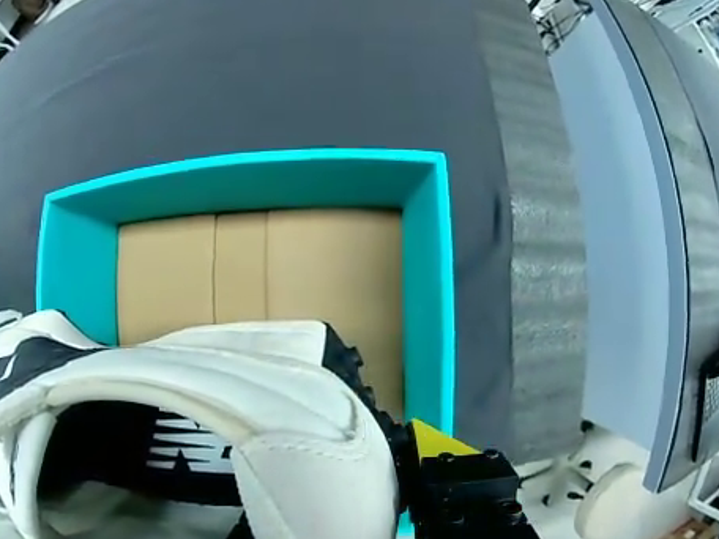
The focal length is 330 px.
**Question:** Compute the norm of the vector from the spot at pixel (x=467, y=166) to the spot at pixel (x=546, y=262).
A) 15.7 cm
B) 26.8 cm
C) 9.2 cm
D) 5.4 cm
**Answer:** A

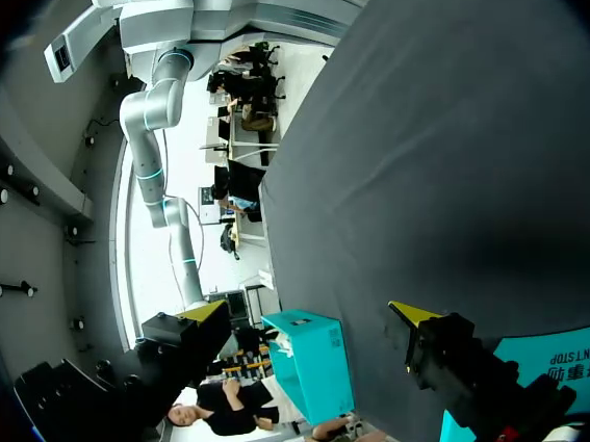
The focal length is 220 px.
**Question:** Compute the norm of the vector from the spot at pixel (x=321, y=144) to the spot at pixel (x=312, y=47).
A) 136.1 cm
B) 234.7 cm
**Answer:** B

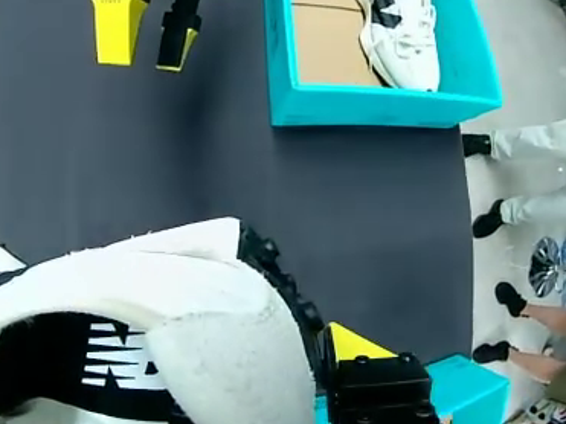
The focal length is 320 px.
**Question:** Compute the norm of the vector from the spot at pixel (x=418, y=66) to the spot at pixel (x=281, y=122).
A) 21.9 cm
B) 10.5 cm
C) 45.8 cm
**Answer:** A

